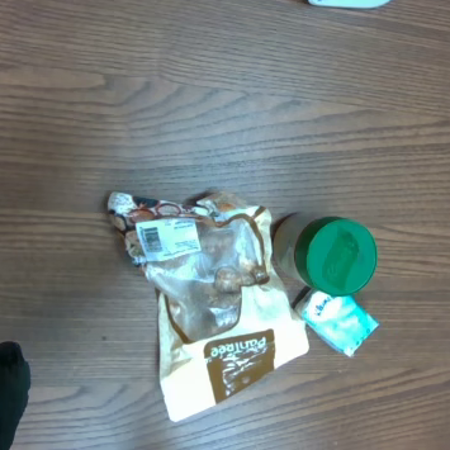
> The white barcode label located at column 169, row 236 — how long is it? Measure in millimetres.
48 millimetres
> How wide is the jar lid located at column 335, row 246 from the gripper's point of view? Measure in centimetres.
6.8 centimetres
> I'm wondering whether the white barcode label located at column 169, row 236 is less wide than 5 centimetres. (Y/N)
Y
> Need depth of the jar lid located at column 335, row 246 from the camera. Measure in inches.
13.4 inches
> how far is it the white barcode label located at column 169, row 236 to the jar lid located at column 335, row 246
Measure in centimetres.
13.8 centimetres
